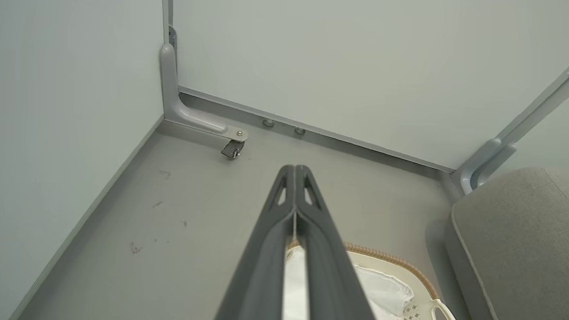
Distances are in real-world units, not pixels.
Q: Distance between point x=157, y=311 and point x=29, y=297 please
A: 17.7 centimeters
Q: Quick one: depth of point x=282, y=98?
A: 71.2 centimeters
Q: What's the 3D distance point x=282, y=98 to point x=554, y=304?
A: 69.7 centimeters
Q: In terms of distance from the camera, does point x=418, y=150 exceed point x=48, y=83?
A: Yep
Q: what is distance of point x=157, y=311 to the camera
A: 41.6 centimeters
